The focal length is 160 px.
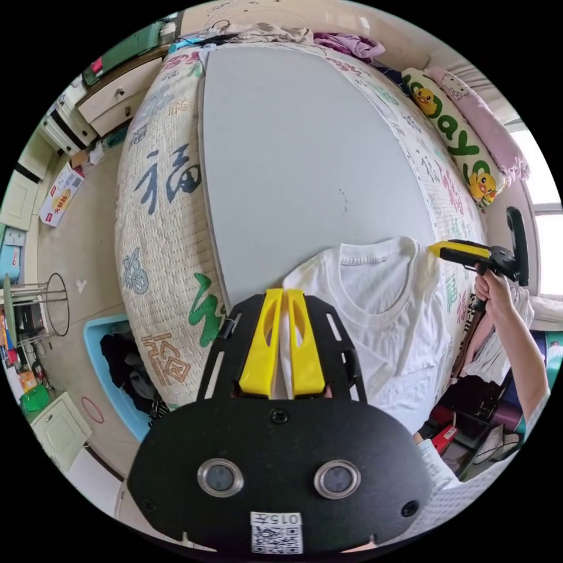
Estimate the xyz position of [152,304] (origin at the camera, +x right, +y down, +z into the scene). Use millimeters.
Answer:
(-177, 24, 182)

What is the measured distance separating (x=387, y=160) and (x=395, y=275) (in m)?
0.253

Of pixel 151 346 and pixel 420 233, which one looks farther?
pixel 420 233

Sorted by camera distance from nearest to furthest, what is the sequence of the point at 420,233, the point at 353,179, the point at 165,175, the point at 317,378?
the point at 317,378, the point at 165,175, the point at 353,179, the point at 420,233

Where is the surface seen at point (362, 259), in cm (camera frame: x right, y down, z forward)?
(11.2, -3.9, 21.4)

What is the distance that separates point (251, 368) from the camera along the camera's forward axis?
0.068 meters

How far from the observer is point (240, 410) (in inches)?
1.82

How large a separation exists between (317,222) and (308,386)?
19.2cm

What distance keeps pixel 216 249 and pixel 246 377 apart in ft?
0.512

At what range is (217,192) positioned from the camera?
0.174 meters

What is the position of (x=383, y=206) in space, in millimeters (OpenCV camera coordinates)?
(175, -141, 233)

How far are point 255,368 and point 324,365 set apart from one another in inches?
1.22

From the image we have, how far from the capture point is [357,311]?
0.708 ft

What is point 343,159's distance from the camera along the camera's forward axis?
8.45 inches

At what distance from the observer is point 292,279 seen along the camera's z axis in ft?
0.619

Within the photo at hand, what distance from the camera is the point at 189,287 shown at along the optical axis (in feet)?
0.621

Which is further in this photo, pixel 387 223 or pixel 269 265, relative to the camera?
pixel 387 223

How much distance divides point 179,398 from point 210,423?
9.13 inches

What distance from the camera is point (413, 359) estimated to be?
0.261m

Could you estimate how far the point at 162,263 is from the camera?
0.183m

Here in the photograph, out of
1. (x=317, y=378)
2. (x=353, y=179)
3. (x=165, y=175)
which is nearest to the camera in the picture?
(x=317, y=378)

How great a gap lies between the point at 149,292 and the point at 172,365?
10.6cm

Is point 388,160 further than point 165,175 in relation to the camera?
Yes
